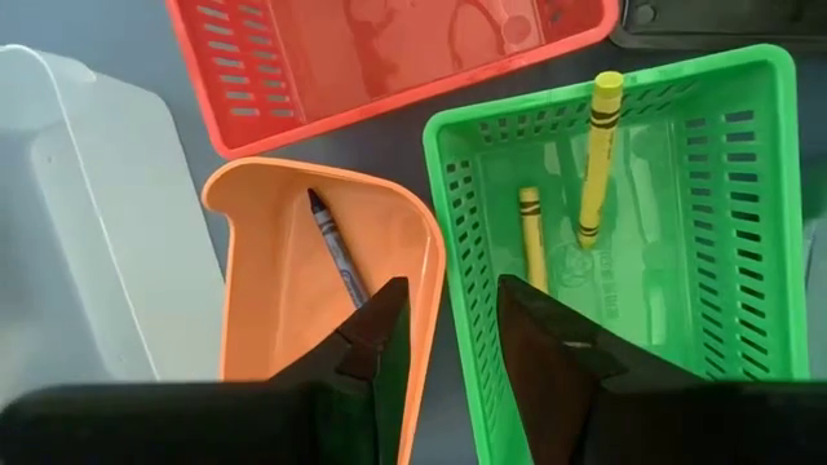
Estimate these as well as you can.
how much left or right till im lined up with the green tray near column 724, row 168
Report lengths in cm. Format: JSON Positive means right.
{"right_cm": 10.5}
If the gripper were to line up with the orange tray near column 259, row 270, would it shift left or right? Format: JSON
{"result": "left"}
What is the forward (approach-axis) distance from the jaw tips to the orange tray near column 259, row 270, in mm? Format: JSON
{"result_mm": 96}
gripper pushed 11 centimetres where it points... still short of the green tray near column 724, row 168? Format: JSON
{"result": false}
